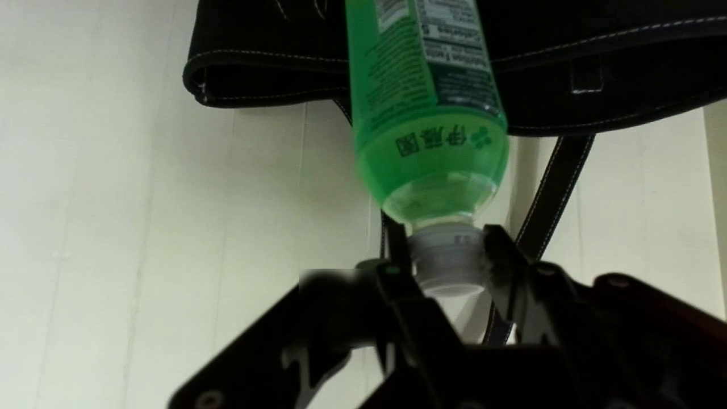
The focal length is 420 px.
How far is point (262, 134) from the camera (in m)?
0.469
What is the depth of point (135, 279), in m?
0.439
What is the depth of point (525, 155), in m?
0.498
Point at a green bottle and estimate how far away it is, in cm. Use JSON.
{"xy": [425, 113], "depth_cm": 15.2}
